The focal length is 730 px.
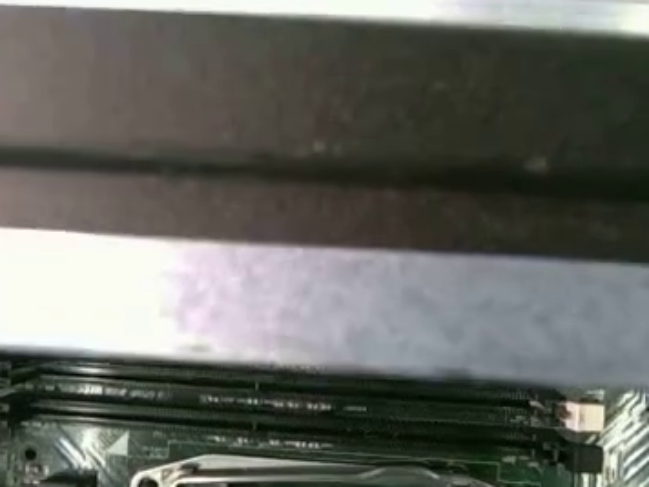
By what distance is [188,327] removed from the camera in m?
0.039

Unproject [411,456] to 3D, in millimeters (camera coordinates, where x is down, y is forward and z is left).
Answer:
(55, 185, -22)

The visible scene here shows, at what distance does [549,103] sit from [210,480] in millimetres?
168

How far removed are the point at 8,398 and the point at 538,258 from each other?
17.9 cm

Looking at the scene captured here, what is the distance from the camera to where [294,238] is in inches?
1.52

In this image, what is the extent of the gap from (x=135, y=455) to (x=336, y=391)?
56 millimetres

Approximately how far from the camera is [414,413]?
0.185 metres

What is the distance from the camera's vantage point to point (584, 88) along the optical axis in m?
0.037

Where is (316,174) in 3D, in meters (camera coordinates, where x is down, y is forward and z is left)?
(-0.004, 0.039, 0.000)

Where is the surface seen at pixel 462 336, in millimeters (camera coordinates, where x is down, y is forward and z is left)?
(5, 38, -7)

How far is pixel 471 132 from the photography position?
0.123 ft

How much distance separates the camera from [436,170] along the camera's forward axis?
38 mm

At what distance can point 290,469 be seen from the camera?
0.186m

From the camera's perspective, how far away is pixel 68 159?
4.0 cm

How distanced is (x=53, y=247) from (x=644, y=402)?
0.179 m

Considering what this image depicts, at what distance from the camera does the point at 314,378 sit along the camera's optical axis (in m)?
0.187

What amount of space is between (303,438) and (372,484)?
2.1cm
